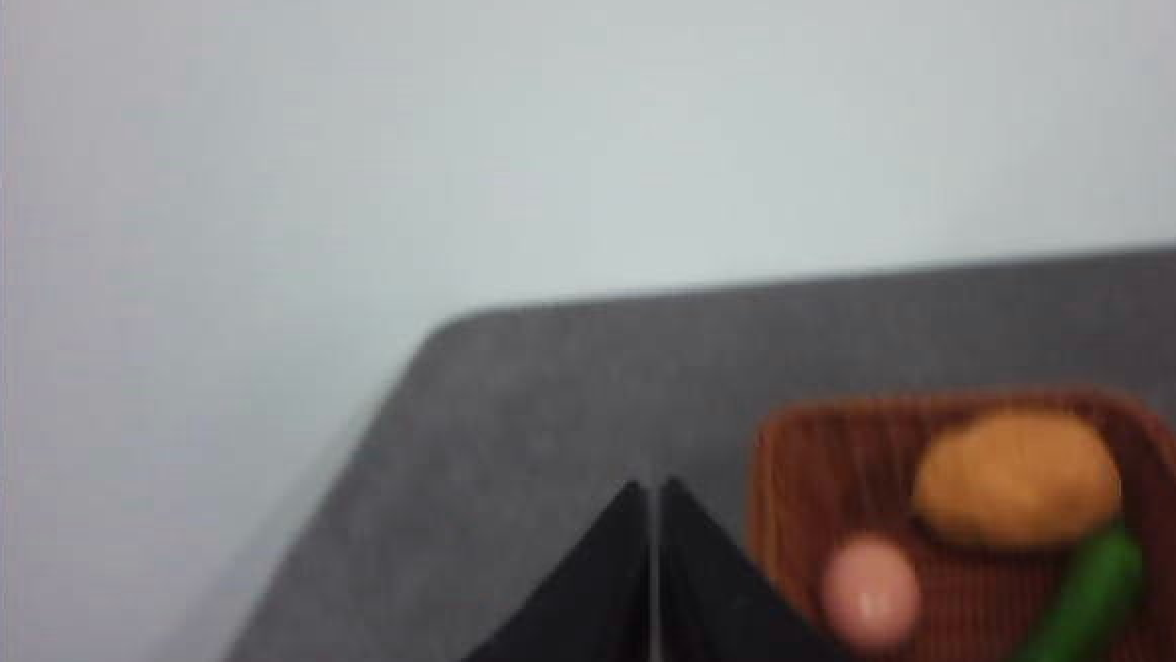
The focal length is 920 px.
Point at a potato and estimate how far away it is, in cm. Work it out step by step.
Pixel: (1019, 478)
Edge pixels: (915, 478), (1120, 478)
Apparent size = 1120 - 915 = 205 px
True size: about 9.1 cm
Distance = focal length * true size / apparent size = 920 * 9.1 / 205 = 40.8 cm
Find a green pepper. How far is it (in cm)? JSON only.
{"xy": [1100, 590], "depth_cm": 38.0}
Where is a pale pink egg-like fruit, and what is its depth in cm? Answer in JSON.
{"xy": [871, 598], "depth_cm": 38.7}
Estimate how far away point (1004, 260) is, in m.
0.76
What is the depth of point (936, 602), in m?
0.42
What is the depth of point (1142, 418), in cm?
44.2
